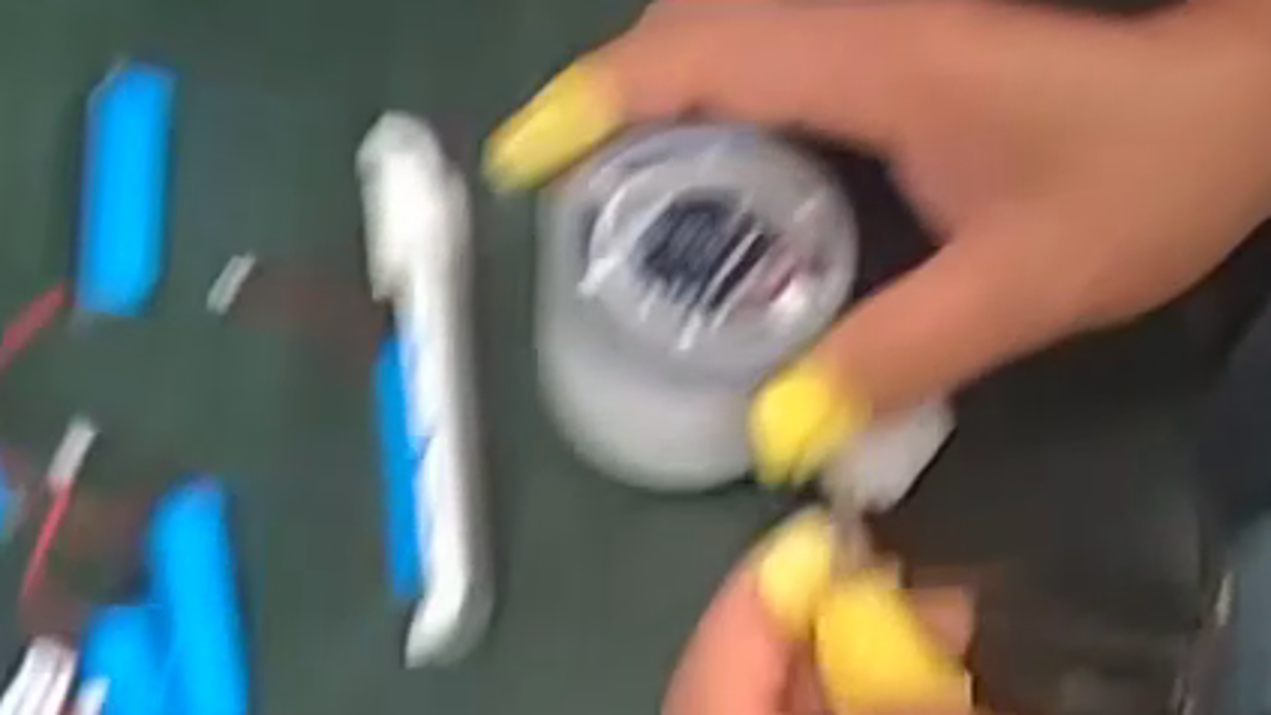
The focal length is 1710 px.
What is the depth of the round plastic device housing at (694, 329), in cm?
33.1
